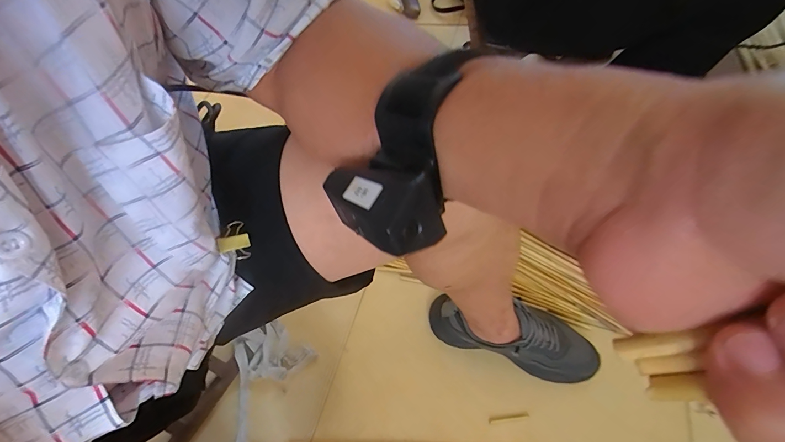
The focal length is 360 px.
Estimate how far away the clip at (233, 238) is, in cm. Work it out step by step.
Edges: (237, 220), (237, 260)
Actual span ≈ 3.4 cm
Span in the image = 260 - 220 = 40 px
Depth = focal length * actual span / span in the image = 360 * 3.4 / 40 = 30.6 cm
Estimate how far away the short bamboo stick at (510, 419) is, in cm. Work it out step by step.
Edges: (488, 420), (529, 415)
Actual span ≈ 6.9 cm
Span in the image = sqrt((529 - 488)^2 + (420 - 415)^2) = 41 px
Depth = focal length * actual span / span in the image = 360 * 6.9 / 41 = 60.6 cm
